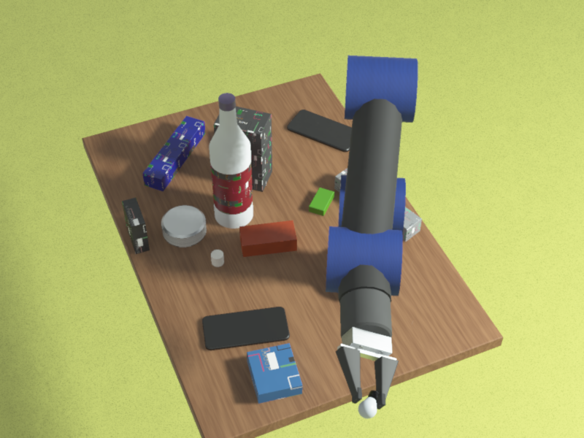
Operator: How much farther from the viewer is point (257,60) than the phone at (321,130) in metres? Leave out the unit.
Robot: 1.62
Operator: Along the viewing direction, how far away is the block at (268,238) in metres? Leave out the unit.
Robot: 1.83
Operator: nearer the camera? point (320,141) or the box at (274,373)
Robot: box at (274,373)
